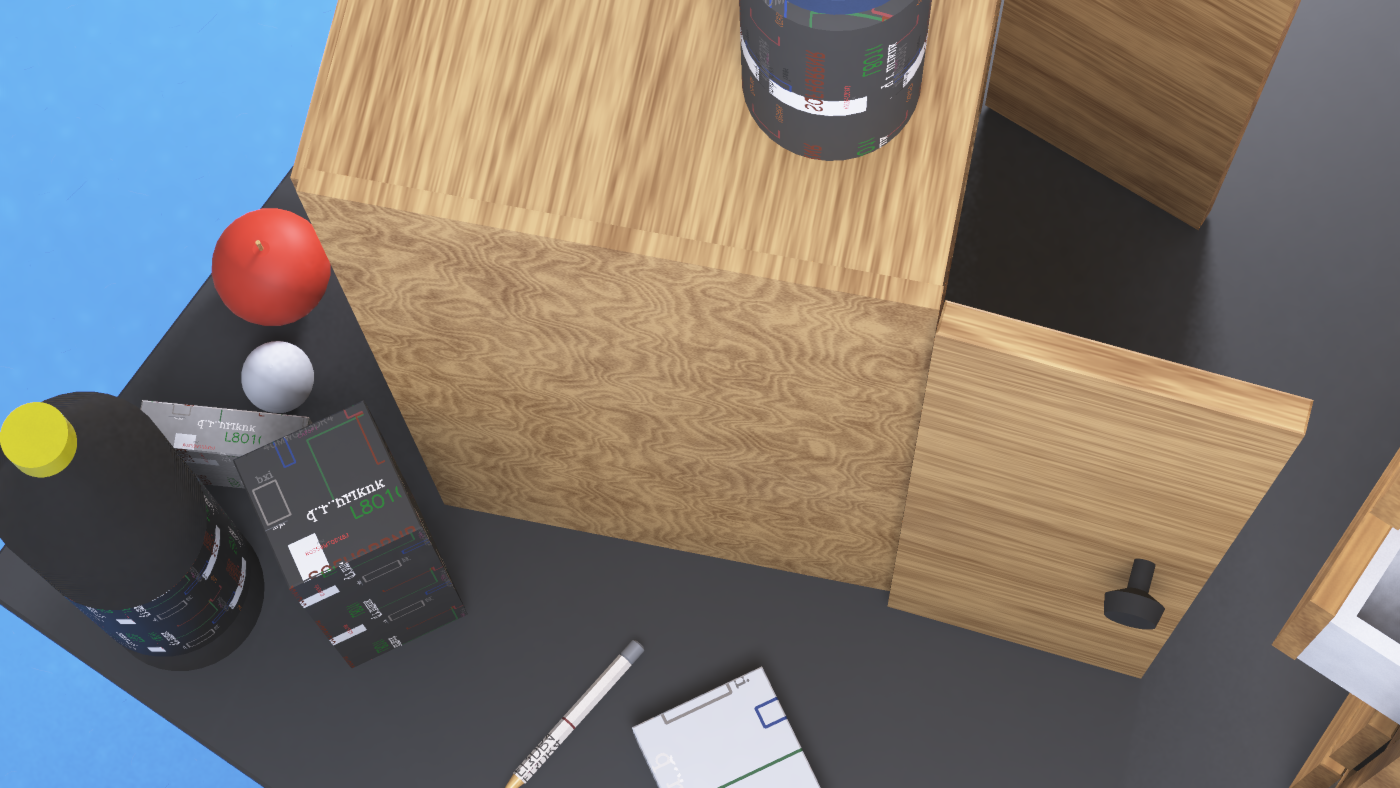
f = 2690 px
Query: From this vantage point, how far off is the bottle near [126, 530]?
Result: 1.23 m
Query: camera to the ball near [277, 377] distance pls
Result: 1.47 m
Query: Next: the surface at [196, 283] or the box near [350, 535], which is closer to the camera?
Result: the box near [350, 535]
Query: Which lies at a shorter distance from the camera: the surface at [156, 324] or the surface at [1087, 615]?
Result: the surface at [1087, 615]
